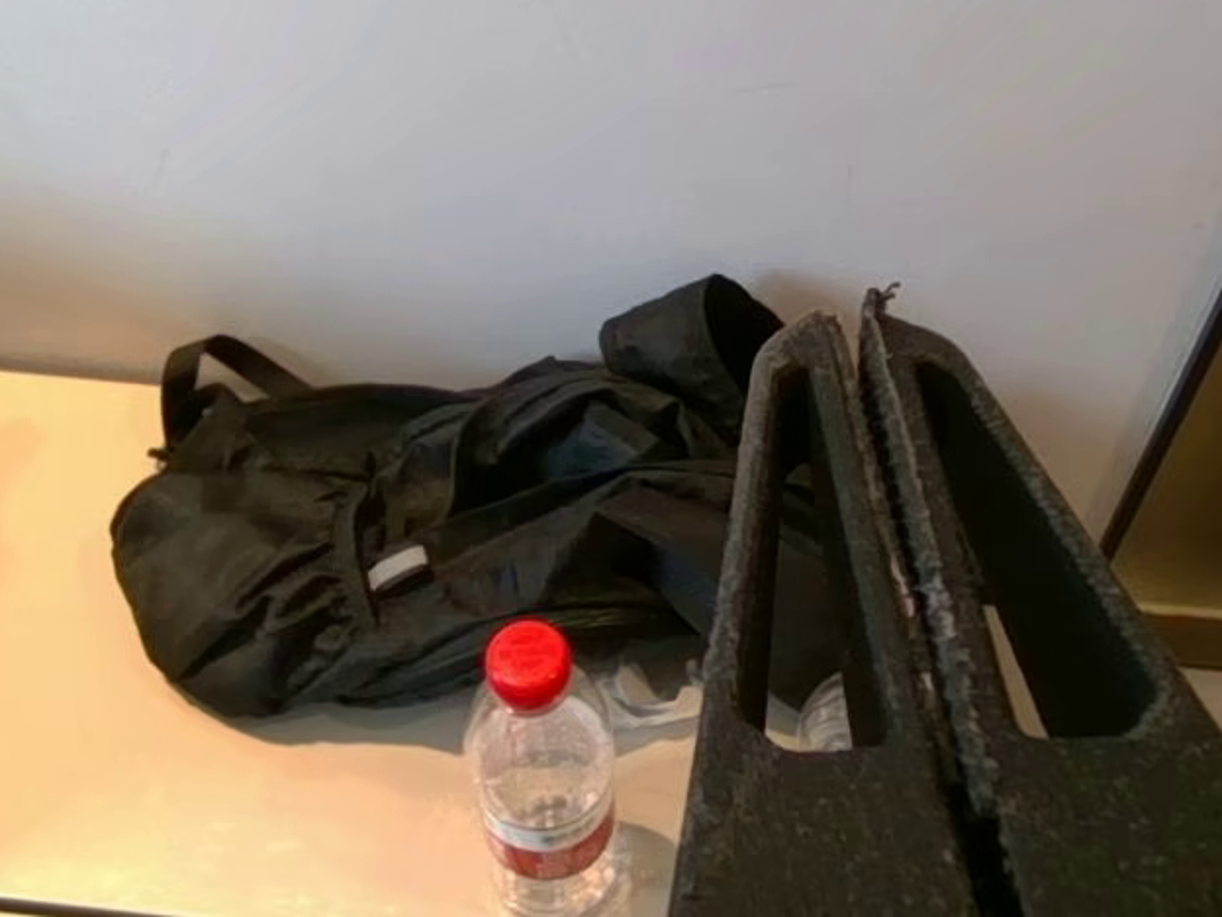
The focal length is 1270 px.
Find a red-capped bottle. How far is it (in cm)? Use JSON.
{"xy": [539, 735], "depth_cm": 49.0}
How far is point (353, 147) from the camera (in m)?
0.676
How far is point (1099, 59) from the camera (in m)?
0.597
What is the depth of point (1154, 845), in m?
0.074
